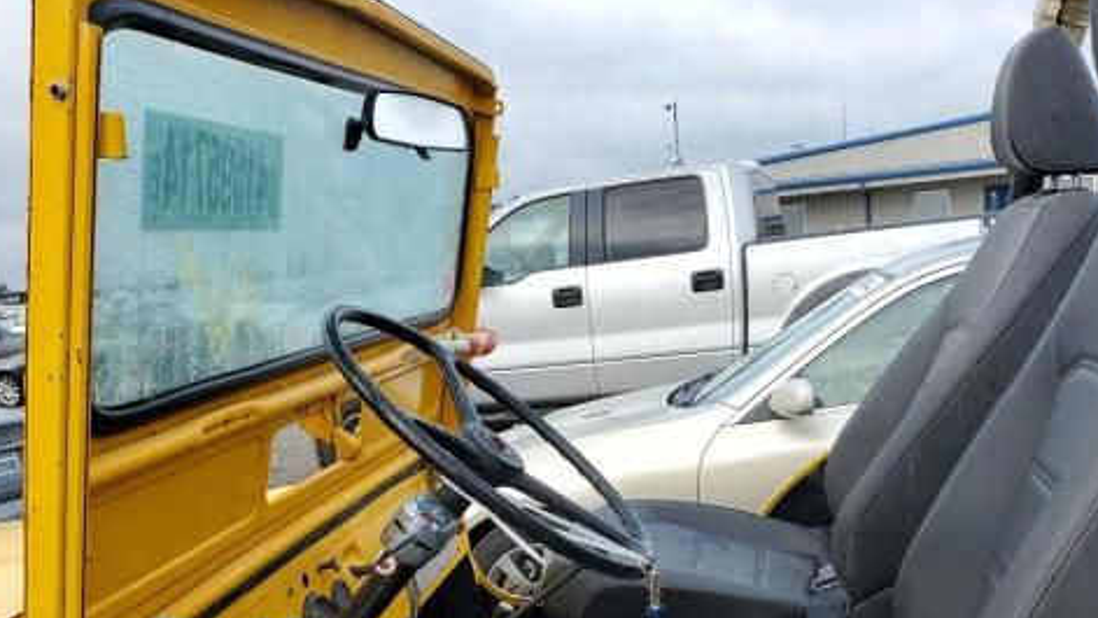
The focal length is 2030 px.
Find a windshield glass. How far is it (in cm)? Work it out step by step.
Pixel: (250, 218)
Edges: (96, 232), (465, 194)
Span in the image = √((465 − 96)² + (232 − 194)²) = 371 px
Actual span ≈ 50.8 cm
Distance = focal length × actual span / span in the image = 2030 × 50.8 / 371 = 278.0 cm
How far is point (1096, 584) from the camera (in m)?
2.510
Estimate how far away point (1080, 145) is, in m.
3.262
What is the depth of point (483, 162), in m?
3.451
